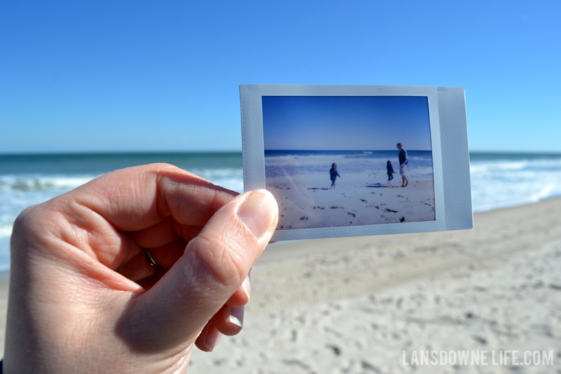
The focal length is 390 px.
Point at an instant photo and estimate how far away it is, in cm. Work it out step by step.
Position in the image: (357, 158)
Opposite edges: (244, 144), (467, 171)
Span in pixels = √((467 - 244)² + (171 - 144)²) = 225 px
Actual span ≈ 8.6 cm
Distance = focal length · actual span / span in pixels = 390 · 8.6 / 225 = 14.9 cm
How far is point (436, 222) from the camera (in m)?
0.16
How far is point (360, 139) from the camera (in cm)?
15.2
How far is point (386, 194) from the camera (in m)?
0.15
